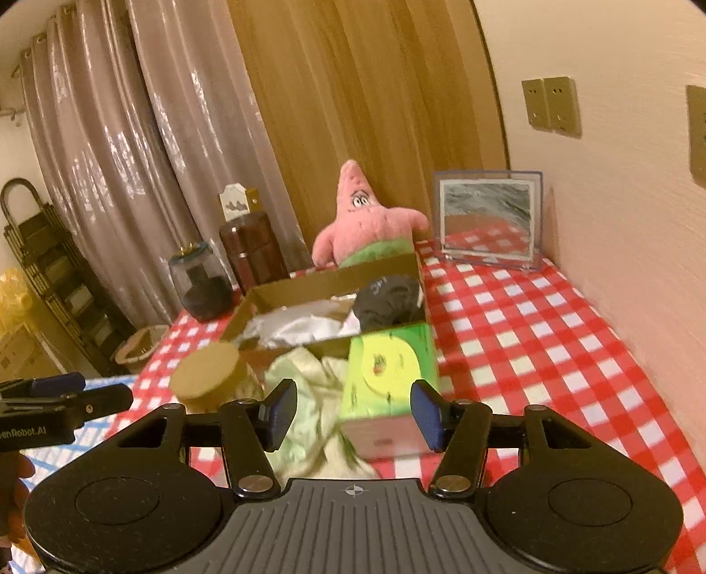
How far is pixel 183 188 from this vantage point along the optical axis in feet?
5.087

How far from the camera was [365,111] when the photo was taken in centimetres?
63.1

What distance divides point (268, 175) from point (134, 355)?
1384 millimetres

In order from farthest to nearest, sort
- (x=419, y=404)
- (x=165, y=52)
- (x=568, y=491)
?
(x=165, y=52) > (x=419, y=404) > (x=568, y=491)

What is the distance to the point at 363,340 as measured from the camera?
390 millimetres

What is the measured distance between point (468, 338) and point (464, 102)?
0.494 meters

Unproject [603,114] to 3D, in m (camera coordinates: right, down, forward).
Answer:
(0.305, -0.217, 0.286)

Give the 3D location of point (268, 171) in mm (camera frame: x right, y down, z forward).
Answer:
(-407, -564, 1529)

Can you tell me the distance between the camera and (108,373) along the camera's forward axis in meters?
1.724

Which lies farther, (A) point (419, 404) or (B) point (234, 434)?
(A) point (419, 404)

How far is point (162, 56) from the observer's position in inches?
47.31

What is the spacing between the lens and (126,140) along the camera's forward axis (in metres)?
1.386

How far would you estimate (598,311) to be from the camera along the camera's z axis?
41.3 centimetres

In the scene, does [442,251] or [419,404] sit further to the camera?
[442,251]

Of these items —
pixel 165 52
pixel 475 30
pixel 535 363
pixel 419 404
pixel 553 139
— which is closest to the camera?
pixel 419 404

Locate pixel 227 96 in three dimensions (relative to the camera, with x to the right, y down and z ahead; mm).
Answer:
(-596, -915, 1340)

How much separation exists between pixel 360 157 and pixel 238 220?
0.288 meters

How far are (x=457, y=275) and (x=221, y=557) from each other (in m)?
0.610

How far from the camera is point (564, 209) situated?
1.551ft

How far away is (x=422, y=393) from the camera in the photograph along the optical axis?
11.6 centimetres

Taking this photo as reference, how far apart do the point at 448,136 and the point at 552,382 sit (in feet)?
1.750

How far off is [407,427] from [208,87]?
1650 millimetres

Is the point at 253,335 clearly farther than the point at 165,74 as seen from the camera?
No
